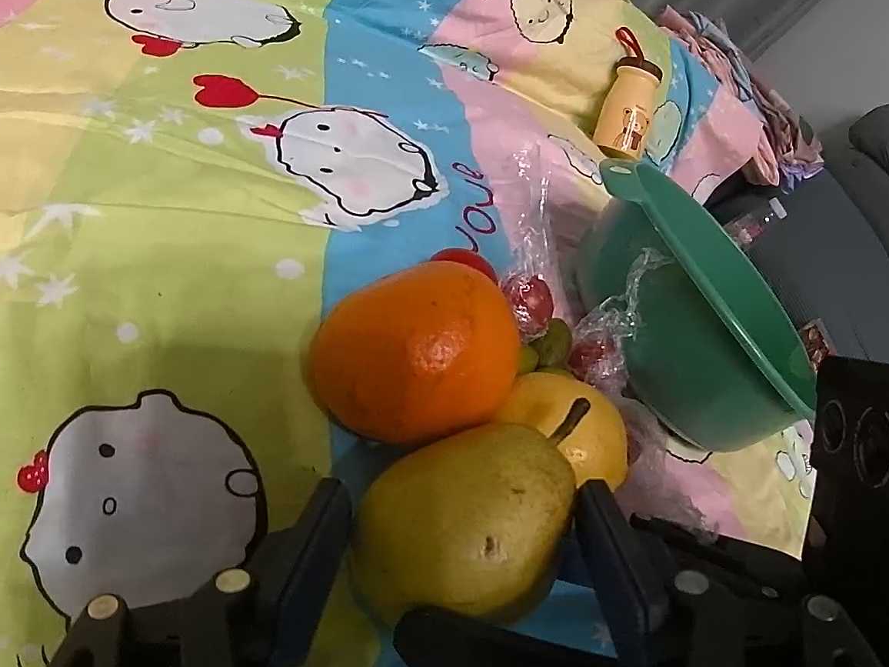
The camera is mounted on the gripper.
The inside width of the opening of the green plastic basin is 199 millimetres.
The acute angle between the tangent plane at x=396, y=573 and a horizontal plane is 70°.
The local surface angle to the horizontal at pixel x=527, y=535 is 19°.
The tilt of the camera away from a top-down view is 49°.
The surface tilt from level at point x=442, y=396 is 47°.
